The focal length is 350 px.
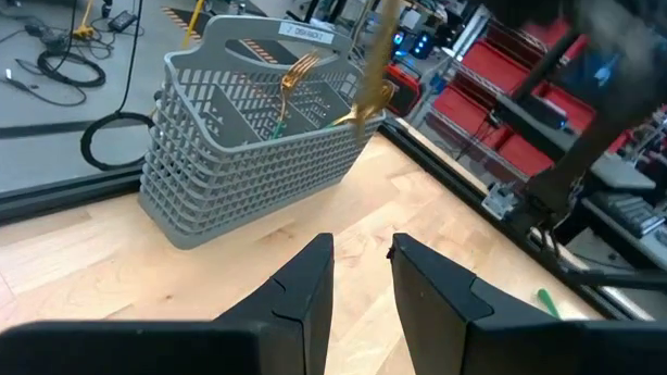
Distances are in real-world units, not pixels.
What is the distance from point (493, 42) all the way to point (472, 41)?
15.1cm

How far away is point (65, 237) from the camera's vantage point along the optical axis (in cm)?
30.3

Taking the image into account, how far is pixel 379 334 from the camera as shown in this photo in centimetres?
38.5

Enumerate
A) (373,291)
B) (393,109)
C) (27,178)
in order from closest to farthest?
(373,291)
(27,178)
(393,109)

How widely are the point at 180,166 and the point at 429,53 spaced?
483.1 cm

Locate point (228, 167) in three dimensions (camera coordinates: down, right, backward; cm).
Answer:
(-1.7, -9.0, -30.1)

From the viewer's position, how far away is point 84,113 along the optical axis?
1.62 m

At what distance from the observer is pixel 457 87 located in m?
2.53

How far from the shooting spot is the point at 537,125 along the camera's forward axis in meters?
1.15

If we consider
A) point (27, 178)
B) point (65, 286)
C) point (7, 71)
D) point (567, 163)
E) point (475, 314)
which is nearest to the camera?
point (475, 314)

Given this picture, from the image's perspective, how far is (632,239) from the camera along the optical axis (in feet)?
3.10

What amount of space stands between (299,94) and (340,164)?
0.12 meters

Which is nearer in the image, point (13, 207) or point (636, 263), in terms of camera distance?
point (13, 207)

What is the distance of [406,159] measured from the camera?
2.564ft

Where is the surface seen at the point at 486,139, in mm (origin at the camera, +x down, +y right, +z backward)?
(-333, 1061, -2443)

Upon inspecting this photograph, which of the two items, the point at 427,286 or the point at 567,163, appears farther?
the point at 567,163

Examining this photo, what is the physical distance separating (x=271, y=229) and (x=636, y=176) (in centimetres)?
140.4

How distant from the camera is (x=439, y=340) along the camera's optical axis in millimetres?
73

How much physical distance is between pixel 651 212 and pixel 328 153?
4.092 feet

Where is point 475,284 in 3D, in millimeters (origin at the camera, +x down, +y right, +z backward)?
(20, 29, -71)

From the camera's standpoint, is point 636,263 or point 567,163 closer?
point 567,163

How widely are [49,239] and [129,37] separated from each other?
2531 mm

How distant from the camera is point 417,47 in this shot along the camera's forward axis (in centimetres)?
461.2
